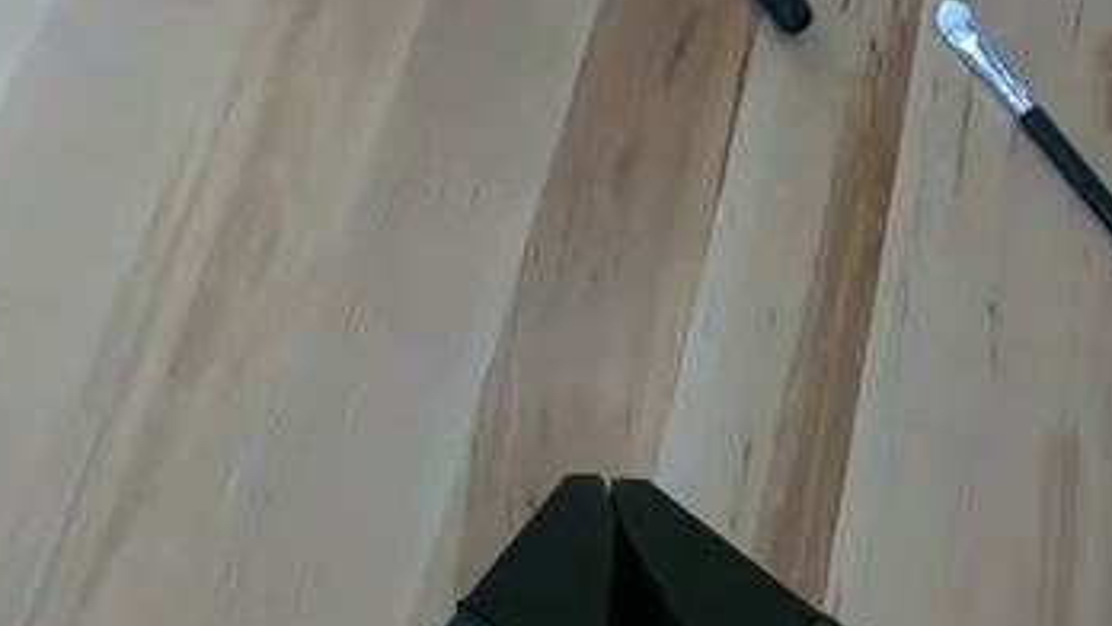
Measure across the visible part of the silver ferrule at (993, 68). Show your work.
Actual size ~ 3.9 cm
Edges: (941, 7), (1030, 111)
Size in the image = sqrt((1030 - 941)**2 + (111 - 7)**2) = 137 px
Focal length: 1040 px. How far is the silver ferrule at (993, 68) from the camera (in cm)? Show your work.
Distance from the camera = focal length * actual size / size in the image = 1040 * 3.9 / 137 = 29.6 cm
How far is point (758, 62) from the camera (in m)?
0.280
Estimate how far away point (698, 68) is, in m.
0.277
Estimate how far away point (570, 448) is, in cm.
23.9
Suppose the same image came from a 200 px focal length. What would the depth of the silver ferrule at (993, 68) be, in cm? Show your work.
Distance from the camera = focal length * actual size / size in the image = 200 * 3.9 / 137 = 5.7 cm
